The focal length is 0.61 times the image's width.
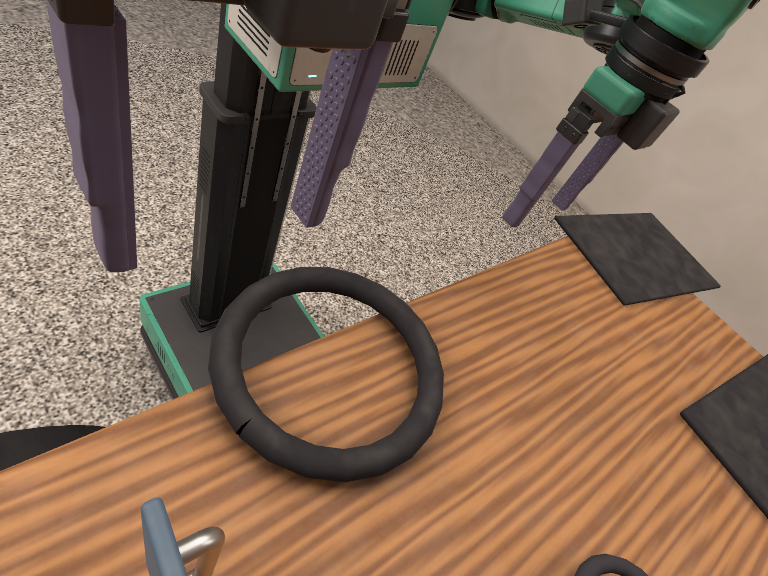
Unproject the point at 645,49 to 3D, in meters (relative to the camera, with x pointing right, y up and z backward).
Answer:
(0.191, 0.174, -0.346)

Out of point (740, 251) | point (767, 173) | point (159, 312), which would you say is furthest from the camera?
point (740, 251)

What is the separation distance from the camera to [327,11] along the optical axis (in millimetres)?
119

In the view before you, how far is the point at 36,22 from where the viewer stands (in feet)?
7.35

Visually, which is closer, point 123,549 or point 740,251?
point 123,549

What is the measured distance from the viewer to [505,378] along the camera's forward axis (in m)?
0.74

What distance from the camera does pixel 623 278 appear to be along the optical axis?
3.342ft

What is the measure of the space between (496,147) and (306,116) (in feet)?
7.82

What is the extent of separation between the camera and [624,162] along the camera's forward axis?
2.65m

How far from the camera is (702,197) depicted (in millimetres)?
2420

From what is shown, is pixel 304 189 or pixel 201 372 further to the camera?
pixel 201 372

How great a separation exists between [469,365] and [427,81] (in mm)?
3047

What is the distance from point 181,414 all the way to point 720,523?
0.77 m

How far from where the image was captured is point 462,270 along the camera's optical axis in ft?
7.02

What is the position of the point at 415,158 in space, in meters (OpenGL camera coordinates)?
(0.174, 0.717, -2.619)

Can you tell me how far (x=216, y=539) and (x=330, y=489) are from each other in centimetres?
22.3

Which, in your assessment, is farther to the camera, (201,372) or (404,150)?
(404,150)

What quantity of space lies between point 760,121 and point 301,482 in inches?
103.52

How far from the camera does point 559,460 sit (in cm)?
67.3

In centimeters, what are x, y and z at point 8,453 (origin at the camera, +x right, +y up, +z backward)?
(-63.8, -28.1, -80.4)

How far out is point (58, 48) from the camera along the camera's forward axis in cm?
12.8

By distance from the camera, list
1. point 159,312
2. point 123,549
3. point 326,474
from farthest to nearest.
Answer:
1. point 159,312
2. point 326,474
3. point 123,549

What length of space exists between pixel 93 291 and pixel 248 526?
1.26m
